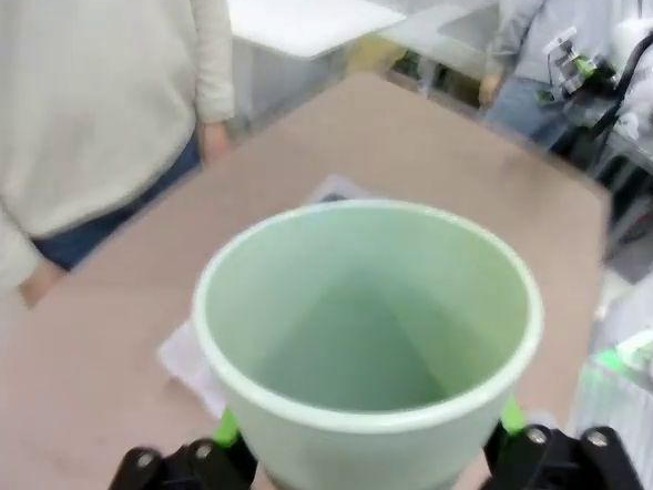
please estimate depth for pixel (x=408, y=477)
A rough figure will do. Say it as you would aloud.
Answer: Eight centimetres
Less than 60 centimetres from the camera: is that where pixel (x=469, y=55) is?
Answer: No
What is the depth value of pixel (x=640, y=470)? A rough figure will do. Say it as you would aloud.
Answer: Forty-seven centimetres
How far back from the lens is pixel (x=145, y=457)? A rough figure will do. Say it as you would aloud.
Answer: Nine centimetres
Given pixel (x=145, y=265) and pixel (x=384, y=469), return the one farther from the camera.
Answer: Pixel (x=145, y=265)
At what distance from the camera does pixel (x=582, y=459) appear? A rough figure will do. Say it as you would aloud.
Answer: Eight centimetres
